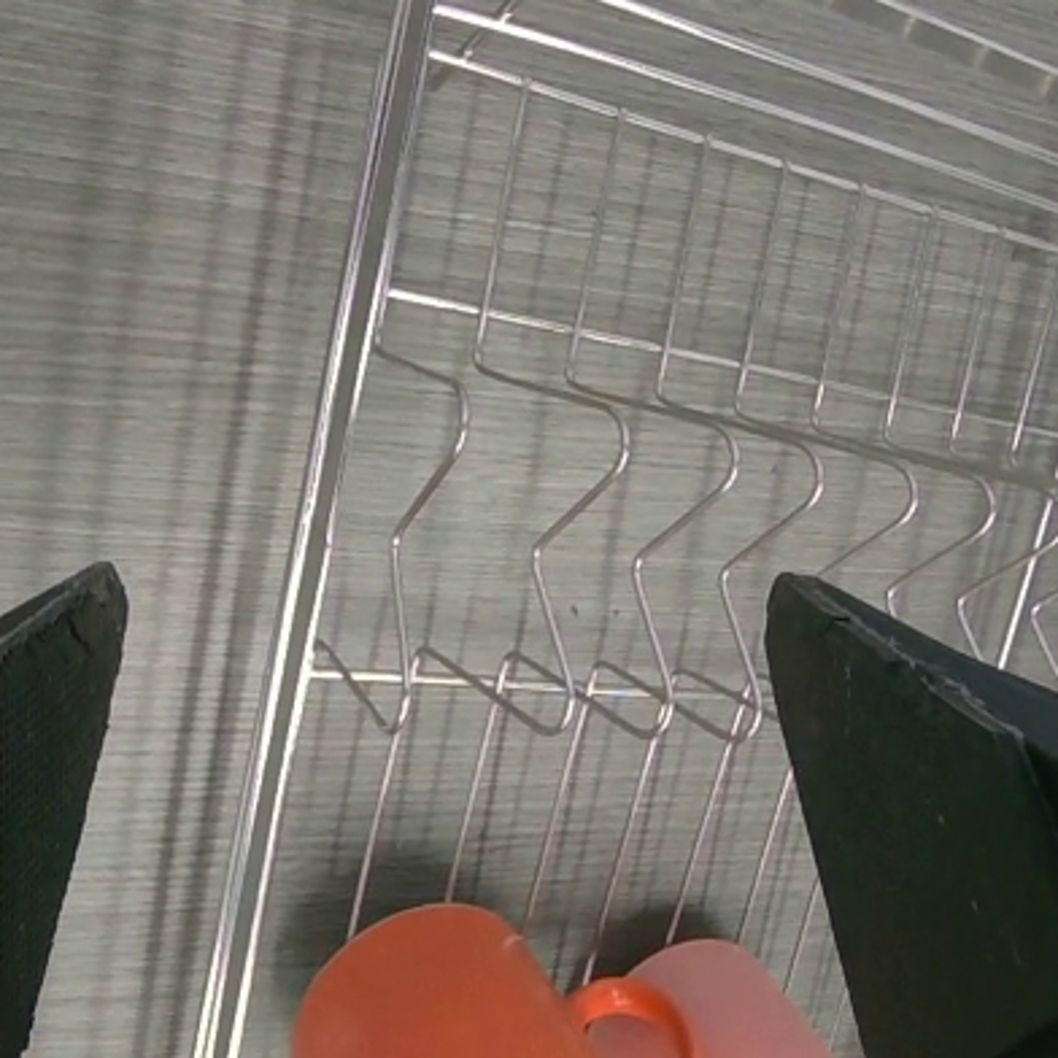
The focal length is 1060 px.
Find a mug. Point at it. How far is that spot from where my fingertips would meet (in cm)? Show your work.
Where the fingertips would meet: at (456, 594), depth ≈ 14.9 cm
Mug: at (438, 1010), depth ≈ 28.9 cm
Ahead = object depth - fingertip depth = 28.9 - 14.9 = 14.0 cm
Right of the fingertips ≈ -0.8 cm
Down from the fingertips ≈ 13.2 cm
Straight-line distance = sqrt(ahead^2 + right^2 + down^2) = sqrt(14.0^2 + (-0.8)^2 + 13.2^2) = 19.3 cm
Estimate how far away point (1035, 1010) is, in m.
0.083
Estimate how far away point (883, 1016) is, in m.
0.111
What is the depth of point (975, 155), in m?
0.379
